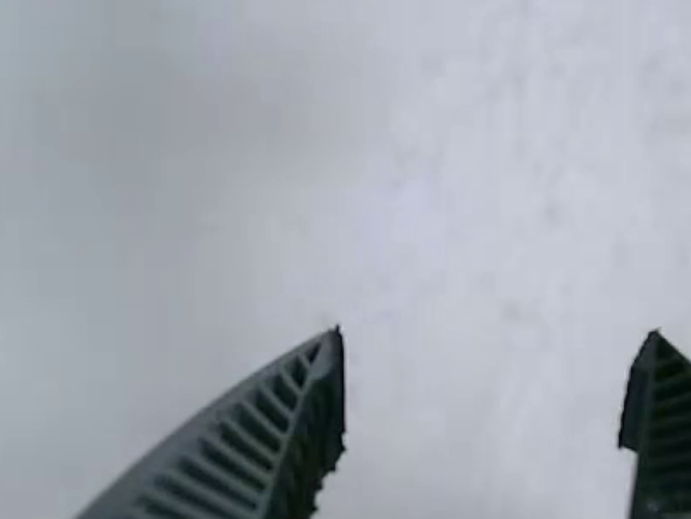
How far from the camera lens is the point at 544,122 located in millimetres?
238

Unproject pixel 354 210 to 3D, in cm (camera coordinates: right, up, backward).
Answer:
(0.3, 1.6, -25.3)

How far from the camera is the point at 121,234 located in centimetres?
27.3

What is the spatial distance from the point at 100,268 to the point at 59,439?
61mm

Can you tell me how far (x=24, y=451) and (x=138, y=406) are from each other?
0.046 metres

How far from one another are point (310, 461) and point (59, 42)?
22.0 cm

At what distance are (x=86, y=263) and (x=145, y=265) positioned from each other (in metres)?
0.022

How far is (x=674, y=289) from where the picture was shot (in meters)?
0.230

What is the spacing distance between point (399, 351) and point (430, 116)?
0.076 meters

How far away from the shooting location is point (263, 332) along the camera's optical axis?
0.262m

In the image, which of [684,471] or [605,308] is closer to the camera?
[684,471]

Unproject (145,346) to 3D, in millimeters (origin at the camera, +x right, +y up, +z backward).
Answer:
(-68, -29, -272)

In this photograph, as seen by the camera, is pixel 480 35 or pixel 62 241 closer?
pixel 480 35

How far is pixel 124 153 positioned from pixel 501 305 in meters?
0.139

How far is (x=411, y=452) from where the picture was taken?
9.88 inches

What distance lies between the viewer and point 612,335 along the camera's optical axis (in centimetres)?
23.4

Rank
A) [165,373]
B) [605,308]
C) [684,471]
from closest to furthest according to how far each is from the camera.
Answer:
1. [684,471]
2. [605,308]
3. [165,373]

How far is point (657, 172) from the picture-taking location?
23.0cm

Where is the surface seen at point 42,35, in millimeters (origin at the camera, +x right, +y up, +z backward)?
(-107, 80, -279)

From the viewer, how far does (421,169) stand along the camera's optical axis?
0.247m

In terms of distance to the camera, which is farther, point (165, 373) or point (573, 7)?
point (165, 373)

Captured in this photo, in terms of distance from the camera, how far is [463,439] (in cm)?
24.7

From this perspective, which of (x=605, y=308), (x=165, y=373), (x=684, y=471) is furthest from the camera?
(x=165, y=373)
